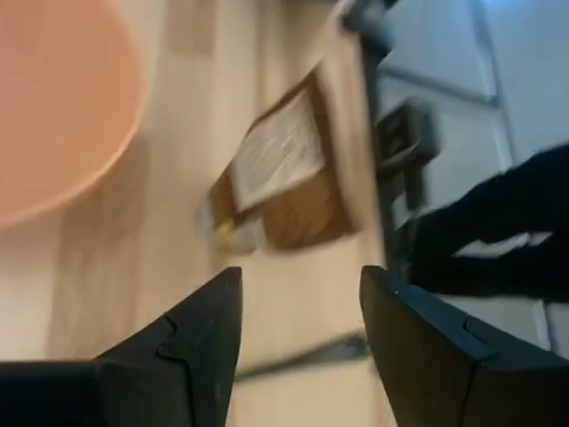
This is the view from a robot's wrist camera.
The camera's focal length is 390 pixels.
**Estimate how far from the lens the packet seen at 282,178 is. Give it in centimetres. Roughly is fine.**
20 cm

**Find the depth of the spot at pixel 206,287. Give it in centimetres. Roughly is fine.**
9 cm

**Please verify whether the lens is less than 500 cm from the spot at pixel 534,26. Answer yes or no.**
yes

